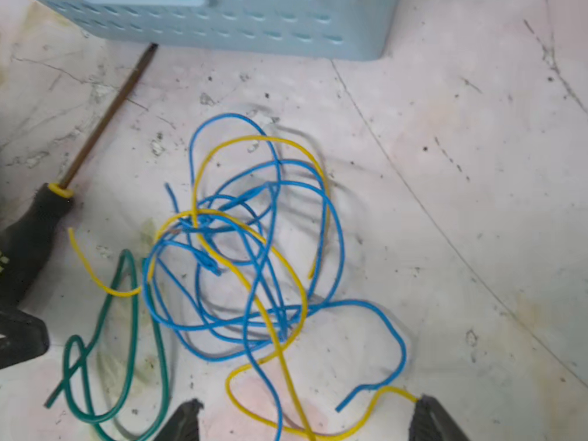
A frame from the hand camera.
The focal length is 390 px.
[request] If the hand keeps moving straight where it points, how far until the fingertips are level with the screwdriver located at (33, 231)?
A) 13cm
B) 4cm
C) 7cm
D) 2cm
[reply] A)
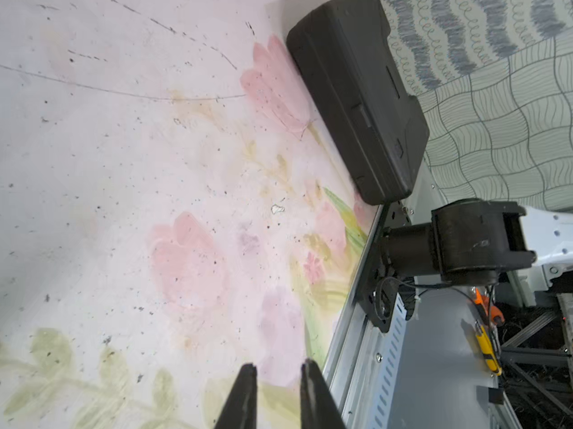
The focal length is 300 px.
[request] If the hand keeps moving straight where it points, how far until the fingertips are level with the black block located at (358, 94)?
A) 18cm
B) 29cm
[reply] B)
